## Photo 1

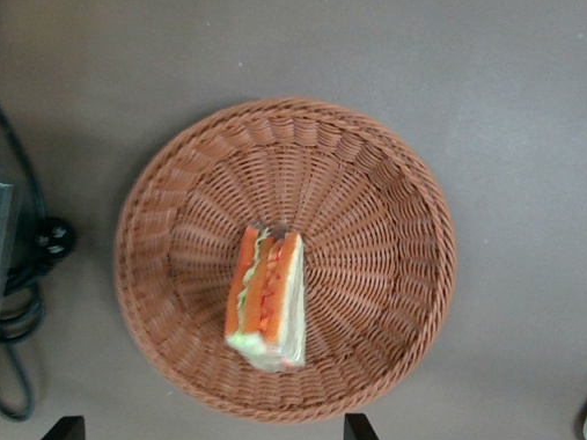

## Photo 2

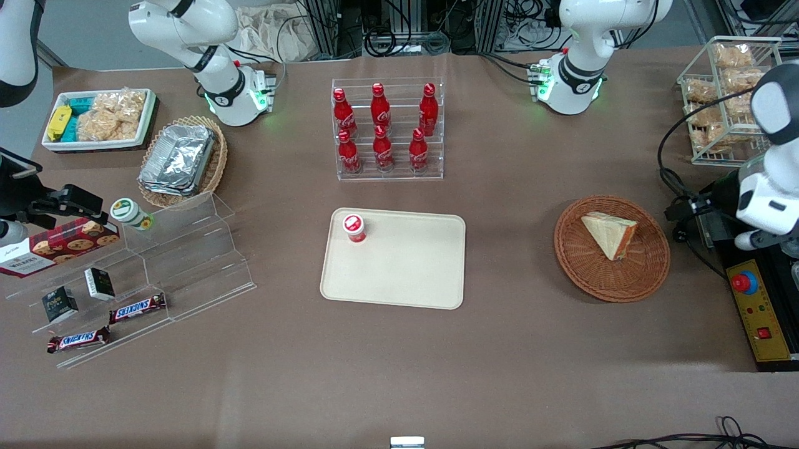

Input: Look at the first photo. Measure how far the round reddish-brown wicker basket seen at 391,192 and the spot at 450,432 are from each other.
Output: Approximately 285 millimetres
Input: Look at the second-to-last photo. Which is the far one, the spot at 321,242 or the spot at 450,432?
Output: The spot at 450,432
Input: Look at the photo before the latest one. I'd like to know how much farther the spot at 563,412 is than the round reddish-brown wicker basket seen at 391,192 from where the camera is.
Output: Approximately 84 millimetres
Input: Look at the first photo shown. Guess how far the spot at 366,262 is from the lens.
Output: Approximately 425 millimetres
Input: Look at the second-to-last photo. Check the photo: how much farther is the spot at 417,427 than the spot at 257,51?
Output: Approximately 87 millimetres
